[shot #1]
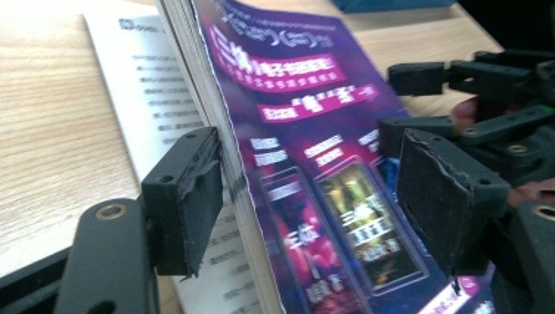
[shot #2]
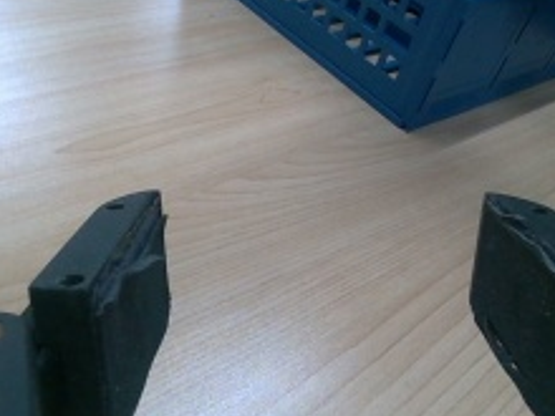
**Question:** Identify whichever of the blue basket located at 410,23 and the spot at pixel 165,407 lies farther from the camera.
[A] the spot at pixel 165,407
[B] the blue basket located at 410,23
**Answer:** [B]

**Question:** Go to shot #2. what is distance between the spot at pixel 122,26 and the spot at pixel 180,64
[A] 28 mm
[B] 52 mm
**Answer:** [B]

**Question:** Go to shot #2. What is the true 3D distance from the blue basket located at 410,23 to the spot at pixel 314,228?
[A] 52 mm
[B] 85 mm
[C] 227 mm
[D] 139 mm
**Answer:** [D]

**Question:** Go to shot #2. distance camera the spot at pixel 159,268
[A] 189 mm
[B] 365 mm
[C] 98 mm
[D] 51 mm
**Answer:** [C]

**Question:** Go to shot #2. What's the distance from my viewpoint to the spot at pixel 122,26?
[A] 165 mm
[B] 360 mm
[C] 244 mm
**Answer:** [B]

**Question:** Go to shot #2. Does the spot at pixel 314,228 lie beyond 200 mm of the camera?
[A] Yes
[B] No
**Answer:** [A]

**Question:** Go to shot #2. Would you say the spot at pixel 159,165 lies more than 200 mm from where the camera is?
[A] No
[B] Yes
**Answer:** [B]

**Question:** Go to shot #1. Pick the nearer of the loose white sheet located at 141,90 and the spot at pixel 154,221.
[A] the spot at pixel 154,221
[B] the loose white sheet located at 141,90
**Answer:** [A]

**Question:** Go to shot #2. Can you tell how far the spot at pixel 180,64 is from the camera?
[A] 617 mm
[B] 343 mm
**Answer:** [B]

